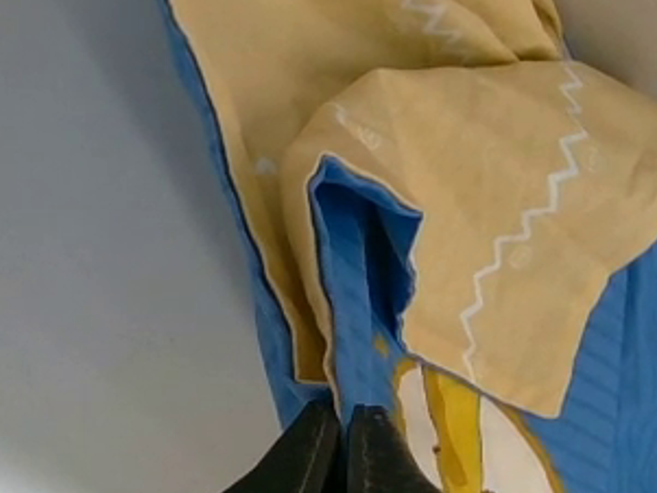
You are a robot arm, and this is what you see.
<question>distance camera point (616, 53)
(a) 113 mm
(b) 867 mm
(c) 222 mm
(d) 439 mm</question>
<answer>d</answer>
<question>Could you estimate how far point (590, 428) is from the camera?
(a) 403 mm
(b) 621 mm</question>
<answer>a</answer>
<question>camera to point (328, 422) longer than camera to point (204, 62)?
(a) Yes
(b) No</question>
<answer>b</answer>
<question>Kindly provide the distance between point (413, 474) and point (590, 428).
(a) 1381 mm
(b) 672 mm
(c) 327 mm
(d) 159 mm</question>
<answer>c</answer>
<question>Give the depth of point (413, 474) relative to the camera.
(a) 53 mm
(b) 103 mm</question>
<answer>b</answer>
